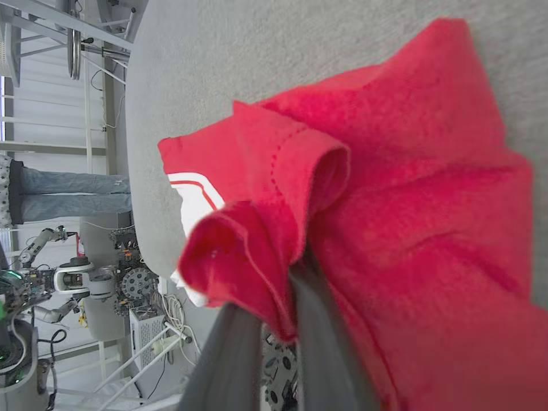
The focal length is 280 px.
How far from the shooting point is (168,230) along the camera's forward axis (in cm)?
39.1

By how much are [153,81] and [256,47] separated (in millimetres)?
247

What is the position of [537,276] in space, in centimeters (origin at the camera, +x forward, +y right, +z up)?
(9.9, 9.5, -2.6)

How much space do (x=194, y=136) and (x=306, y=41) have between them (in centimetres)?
14.2

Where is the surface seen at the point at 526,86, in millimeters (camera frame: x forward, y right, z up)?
(93, 86, 41)

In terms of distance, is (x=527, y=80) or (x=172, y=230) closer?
(x=527, y=80)

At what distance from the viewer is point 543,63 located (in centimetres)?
8.9

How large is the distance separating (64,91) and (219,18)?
3.363m

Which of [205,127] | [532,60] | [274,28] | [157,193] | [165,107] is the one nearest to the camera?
[532,60]

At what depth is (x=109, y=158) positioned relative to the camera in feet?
9.583

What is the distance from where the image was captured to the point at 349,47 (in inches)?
5.60

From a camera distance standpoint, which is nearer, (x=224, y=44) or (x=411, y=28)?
(x=411, y=28)

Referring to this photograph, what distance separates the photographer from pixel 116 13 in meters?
2.207

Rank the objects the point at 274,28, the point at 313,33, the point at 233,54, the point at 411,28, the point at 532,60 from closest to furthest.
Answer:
the point at 532,60 → the point at 411,28 → the point at 313,33 → the point at 274,28 → the point at 233,54

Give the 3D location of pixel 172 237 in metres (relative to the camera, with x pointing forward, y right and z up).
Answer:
(0.380, -0.138, -0.044)

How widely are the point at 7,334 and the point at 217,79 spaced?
339mm

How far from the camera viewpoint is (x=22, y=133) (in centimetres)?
251.9

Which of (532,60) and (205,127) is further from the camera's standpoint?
(205,127)

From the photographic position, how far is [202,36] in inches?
10.29

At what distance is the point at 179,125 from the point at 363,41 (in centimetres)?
23.5

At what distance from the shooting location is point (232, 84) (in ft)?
0.742

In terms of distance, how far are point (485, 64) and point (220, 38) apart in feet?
0.670

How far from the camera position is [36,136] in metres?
2.599
